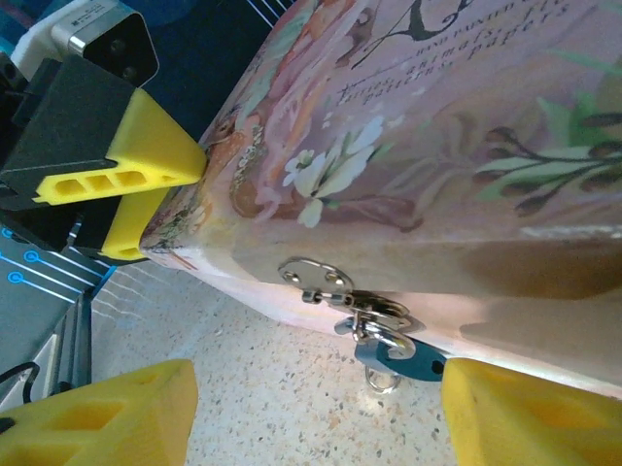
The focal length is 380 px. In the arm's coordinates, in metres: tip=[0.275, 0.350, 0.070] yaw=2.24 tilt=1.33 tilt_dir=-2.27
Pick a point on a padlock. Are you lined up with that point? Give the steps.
Padlock: pixel (406, 357)
Spot straight below the gripper: (435, 439)
Gap right in the picture ≈ 0.011 m (measured parallel to the ground, though from here the point appears left of the landing spot)
Gap up in the picture ≈ 0.013 m
Picture right, in the arm's axes = (cos(yaw), sin(yaw)) = (cos(2.24), sin(2.24)) = (-0.620, 0.784)
Picture up, in the arm's axes = (-sin(yaw), cos(yaw)) = (-0.784, -0.620)
Move = gap right × picture right + gap up × picture up = 0.011 × (-0.620, 0.784) + 0.013 × (-0.784, -0.620) = (-0.017, 0.001) m
New position = tip + move = (0.275, 0.350) + (-0.017, 0.001) = (0.258, 0.351) m
Distance to move = √((-0.017)² + 0.001²) = 0.017 m
Lined up (within 0.02 m)? 0.017 < 0.02, so yes
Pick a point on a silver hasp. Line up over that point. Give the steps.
Silver hasp: pixel (316, 280)
Spot straight below the gripper: (435, 439)
Gap right in the picture ≈ 0.010 m (measured parallel to the ground, though from here the point appears left of the landing spot)
Gap up in the picture ≈ 0.018 m
Picture right, in the arm's axes = (cos(yaw), sin(yaw)) = (cos(2.24), sin(2.24)) = (-0.620, 0.784)
Picture up, in the arm's axes = (-sin(yaw), cos(yaw)) = (-0.784, -0.620)
Move = gap right × picture right + gap up × picture up = 0.010 × (-0.620, 0.784) + 0.018 × (-0.784, -0.620) = (-0.020, -0.003) m
New position = tip + move = (0.275, 0.350) + (-0.020, -0.003) = (0.255, 0.347) m
Distance to move = √((-0.020)² + (-0.003)²) = 0.02022 m
Lined up before the move (within 0.02 m)? 0.02022 ≥ 0.02, so no
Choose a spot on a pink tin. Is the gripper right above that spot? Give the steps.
Pink tin: pixel (457, 127)
Spot straight below the gripper: (435, 439)
Gap right in the picture ≈ 0.055 m
Gap up in the picture ≈ 0.019 m
Picture right, in the arm's axes = (cos(yaw), sin(yaw)) = (cos(2.24), sin(2.24)) = (-0.620, 0.784)
Picture up, in the arm's axes = (-sin(yaw), cos(yaw)) = (-0.784, -0.620)
Move = gap right × picture right + gap up × picture up = 0.055 × (-0.620, 0.784) + 0.019 × (-0.784, -0.620) = (-0.049, 0.031) m
New position = tip + move = (0.275, 0.350) + (-0.049, 0.031) = (0.226, 0.381) m
Distance to move = √((-0.049)² + 0.031²) = 0.058 m
Lined up (within 0.02 m)? 0.058 ≥ 0.02, so no
